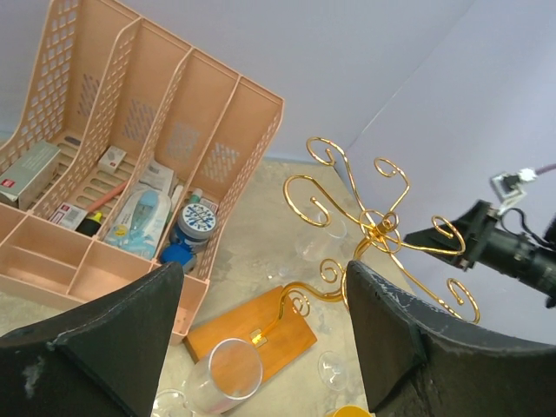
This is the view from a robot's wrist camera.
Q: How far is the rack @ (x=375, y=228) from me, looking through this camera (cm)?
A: About 36.3 cm.
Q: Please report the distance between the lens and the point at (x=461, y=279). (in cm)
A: About 82.9 cm.
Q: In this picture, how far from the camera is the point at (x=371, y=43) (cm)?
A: About 77.9 cm.
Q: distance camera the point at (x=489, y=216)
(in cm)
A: About 46.5 cm.
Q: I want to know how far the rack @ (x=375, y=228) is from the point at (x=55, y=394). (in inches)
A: About 13.1 in.
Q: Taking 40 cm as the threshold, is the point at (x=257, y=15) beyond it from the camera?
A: Yes.
